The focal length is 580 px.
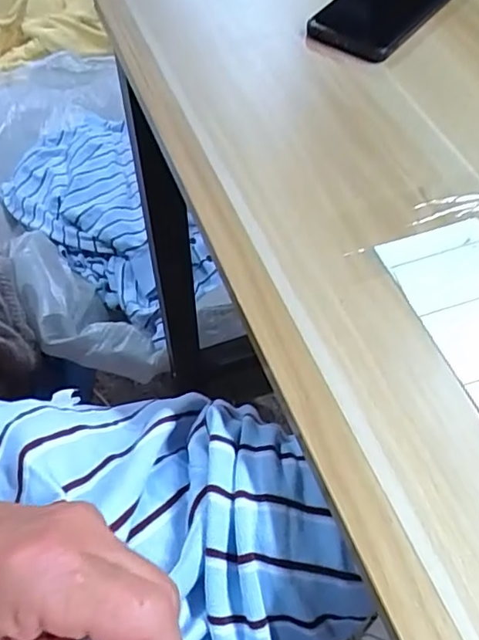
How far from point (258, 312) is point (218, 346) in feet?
2.33

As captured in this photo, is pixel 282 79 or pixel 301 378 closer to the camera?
pixel 301 378

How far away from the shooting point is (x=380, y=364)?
0.34 m

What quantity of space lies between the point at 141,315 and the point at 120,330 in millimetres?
63

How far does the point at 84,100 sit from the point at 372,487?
1.52 m

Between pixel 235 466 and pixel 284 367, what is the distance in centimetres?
6.6

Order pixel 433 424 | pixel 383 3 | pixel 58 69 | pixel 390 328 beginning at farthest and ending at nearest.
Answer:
pixel 58 69, pixel 383 3, pixel 390 328, pixel 433 424

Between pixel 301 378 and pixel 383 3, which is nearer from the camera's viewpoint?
pixel 301 378

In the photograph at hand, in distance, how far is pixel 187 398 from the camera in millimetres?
436

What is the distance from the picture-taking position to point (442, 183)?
16.56 inches

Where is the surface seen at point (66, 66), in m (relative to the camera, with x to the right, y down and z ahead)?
(-0.455, -0.665, 1.554)

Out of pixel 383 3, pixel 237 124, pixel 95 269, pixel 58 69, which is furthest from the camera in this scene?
pixel 58 69

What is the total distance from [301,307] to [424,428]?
99mm

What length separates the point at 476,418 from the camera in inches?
12.67

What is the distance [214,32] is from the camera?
0.51m

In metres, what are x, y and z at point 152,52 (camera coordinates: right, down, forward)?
(-0.070, -0.213, 0.478)

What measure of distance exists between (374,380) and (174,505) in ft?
0.46

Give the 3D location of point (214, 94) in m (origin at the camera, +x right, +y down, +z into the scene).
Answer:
(-0.022, -0.185, 0.493)

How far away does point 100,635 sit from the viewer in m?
0.17

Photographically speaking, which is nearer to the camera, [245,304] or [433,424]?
[433,424]

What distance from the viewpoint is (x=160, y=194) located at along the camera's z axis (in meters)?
0.71

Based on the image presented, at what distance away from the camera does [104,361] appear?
3.419 ft

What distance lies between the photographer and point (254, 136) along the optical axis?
468mm
